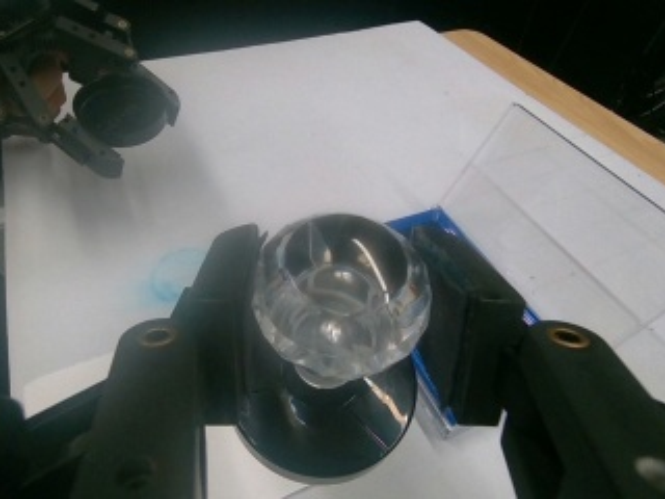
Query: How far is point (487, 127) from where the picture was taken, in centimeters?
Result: 43.3cm
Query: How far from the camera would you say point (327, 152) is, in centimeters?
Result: 38.3cm
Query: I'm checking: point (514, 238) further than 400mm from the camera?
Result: no
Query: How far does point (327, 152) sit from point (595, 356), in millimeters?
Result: 332mm
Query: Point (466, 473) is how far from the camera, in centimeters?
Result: 22.2cm
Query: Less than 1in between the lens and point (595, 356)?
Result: no
